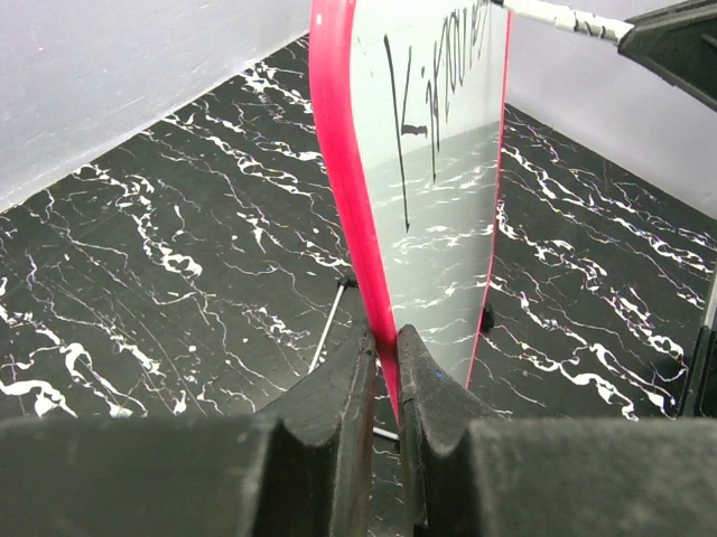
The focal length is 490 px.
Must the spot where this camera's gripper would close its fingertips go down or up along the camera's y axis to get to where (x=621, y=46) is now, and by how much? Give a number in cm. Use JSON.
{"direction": "up", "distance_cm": 13.2}

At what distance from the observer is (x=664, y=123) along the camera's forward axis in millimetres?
677

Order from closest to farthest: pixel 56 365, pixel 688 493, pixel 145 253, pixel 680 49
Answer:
pixel 688 493, pixel 680 49, pixel 56 365, pixel 145 253

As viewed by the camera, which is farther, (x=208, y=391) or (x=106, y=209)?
(x=106, y=209)

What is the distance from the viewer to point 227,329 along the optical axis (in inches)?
18.99

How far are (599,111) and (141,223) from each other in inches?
26.09

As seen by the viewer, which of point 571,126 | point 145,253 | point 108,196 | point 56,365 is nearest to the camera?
point 56,365

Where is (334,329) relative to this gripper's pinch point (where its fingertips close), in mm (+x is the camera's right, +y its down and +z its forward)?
(-32, 43, 349)

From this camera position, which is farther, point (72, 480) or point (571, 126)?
point (571, 126)

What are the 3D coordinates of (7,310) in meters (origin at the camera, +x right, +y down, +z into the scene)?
(-0.322, 0.039, 0.465)

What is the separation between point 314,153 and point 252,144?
78 mm

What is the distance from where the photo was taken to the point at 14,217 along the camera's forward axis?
0.521 metres

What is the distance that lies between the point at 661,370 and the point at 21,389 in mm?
637

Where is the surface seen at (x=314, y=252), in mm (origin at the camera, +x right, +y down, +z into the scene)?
(-48, -18, 549)

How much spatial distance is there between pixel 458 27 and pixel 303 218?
17.10 inches

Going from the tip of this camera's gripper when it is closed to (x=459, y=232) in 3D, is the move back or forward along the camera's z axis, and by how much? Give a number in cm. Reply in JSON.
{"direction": "forward", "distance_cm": 5.1}

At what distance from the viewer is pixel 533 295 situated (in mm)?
556

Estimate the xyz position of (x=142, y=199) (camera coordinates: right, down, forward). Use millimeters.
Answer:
(-239, -77, 557)

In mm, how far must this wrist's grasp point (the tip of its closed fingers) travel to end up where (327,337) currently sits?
349

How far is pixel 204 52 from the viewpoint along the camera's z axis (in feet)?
2.109

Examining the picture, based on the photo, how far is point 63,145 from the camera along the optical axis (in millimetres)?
548

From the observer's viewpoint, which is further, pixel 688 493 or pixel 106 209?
pixel 106 209

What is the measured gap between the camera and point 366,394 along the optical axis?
0.095 meters

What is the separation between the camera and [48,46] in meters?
0.488

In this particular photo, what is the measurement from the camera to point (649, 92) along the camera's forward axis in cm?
66.4

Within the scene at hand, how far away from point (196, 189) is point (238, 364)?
0.740ft

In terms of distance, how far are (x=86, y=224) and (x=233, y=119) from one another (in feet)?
0.748
